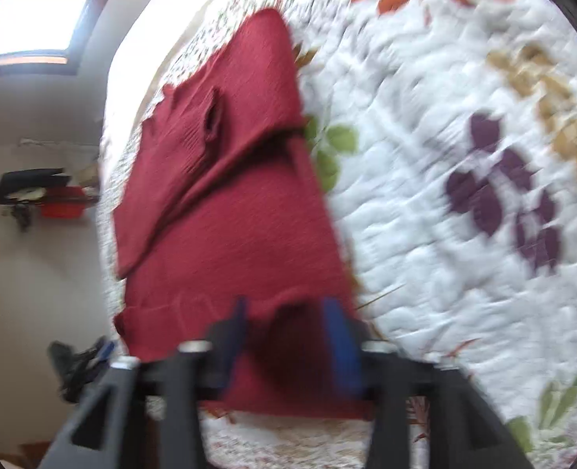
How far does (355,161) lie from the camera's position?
0.489 ft

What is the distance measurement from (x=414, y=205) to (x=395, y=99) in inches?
2.54

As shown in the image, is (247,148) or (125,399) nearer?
(125,399)

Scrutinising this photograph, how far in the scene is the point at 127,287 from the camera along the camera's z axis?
0.419m

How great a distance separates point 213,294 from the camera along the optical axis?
0.227 metres

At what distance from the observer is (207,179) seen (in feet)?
0.757

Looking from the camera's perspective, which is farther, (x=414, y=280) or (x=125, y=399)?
(x=414, y=280)

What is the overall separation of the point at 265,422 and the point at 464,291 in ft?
0.832

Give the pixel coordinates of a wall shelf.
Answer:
(30, 201)

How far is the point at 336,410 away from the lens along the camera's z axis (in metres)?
0.145

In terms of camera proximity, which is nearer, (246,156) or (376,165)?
(376,165)

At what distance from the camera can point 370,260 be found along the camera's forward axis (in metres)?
0.143

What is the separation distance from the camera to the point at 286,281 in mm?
175

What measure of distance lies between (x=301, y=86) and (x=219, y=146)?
101 millimetres

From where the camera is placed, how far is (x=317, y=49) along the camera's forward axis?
16.3 centimetres

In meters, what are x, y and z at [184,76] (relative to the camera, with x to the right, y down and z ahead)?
(-0.178, -0.274, 0.321)

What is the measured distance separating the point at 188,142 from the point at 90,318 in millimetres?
2308

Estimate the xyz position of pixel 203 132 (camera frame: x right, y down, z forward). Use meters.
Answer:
(-0.088, -0.108, 0.225)
